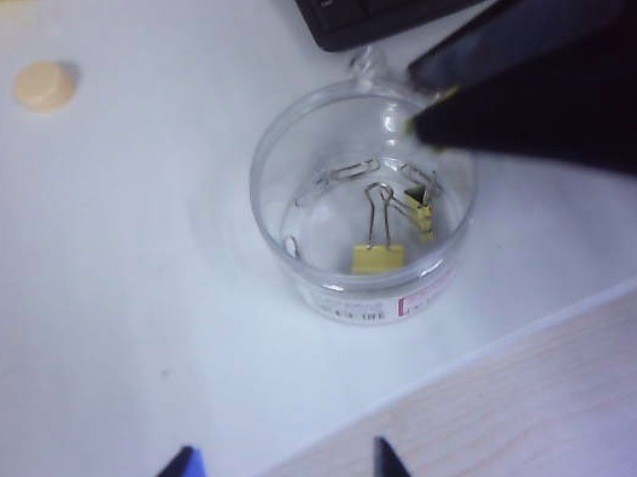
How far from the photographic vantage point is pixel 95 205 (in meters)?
0.32

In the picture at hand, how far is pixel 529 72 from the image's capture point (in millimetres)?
145

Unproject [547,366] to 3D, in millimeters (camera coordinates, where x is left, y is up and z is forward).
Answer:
(-129, -73, 306)

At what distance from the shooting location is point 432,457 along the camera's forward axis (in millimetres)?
296

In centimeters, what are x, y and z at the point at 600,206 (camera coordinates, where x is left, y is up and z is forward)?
(-14.5, 1.7, 27.8)

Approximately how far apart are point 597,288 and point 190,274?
20.7 cm

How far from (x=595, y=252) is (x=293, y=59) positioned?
0.688 ft

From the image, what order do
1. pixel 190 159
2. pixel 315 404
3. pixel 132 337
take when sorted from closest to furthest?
pixel 315 404 < pixel 132 337 < pixel 190 159

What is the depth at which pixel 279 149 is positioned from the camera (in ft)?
0.83

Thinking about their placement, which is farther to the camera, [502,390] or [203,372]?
[502,390]

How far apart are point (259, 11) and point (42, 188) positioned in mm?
177

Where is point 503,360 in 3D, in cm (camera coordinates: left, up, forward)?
(-10.6, -7.0, 31.1)

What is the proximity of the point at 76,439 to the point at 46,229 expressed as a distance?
0.12 meters

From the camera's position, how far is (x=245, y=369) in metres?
0.27

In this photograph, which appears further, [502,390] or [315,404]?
[502,390]

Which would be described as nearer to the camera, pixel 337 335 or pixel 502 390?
pixel 337 335

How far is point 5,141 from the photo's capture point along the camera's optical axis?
1.152ft

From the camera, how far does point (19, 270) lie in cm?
31.2

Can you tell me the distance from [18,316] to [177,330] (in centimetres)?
8.9

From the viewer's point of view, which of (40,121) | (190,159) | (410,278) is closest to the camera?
(410,278)

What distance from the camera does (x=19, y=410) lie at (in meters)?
0.28

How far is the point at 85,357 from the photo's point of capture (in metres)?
0.29

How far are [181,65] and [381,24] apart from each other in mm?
130
